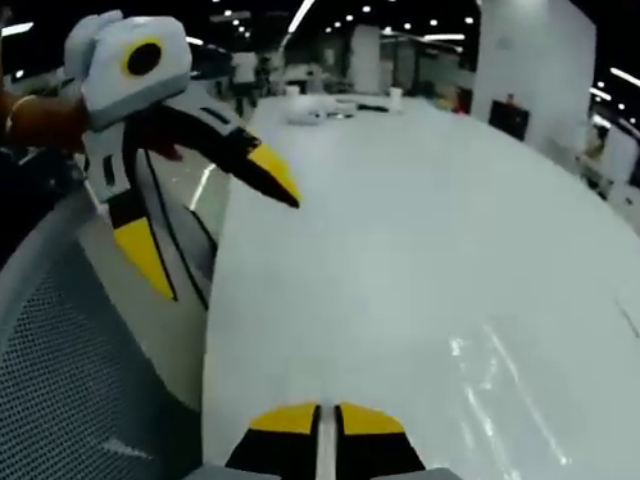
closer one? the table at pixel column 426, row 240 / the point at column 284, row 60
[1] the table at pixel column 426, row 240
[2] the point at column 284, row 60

[1]

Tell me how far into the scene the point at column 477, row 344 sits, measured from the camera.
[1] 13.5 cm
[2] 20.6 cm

[2]

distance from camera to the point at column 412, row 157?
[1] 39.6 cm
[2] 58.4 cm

[2]

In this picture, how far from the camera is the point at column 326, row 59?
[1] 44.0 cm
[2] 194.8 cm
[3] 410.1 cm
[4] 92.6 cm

[3]

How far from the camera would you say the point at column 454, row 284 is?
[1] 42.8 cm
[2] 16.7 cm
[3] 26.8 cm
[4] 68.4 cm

[3]

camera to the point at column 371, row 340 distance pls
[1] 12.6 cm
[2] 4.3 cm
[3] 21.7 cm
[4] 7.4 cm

[3]

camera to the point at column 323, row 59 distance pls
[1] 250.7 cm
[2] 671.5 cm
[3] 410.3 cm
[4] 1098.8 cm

[3]

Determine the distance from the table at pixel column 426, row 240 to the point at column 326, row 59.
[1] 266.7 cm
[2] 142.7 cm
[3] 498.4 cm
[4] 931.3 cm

[3]

